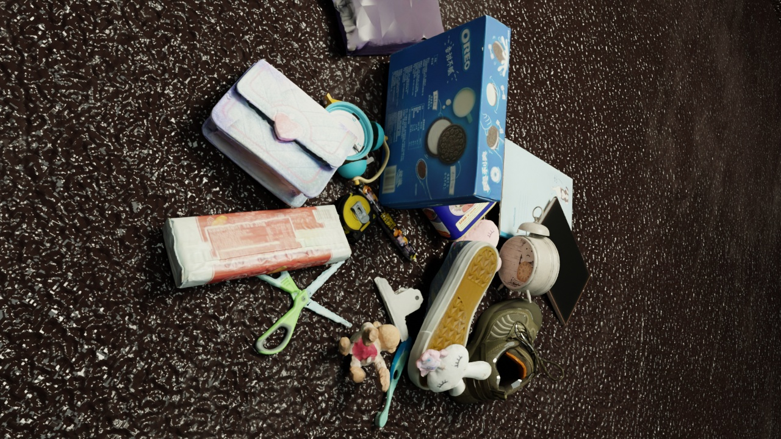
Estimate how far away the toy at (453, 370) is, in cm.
79.0
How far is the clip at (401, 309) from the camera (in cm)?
82.6
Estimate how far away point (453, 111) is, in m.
0.752
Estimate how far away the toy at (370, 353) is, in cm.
75.3
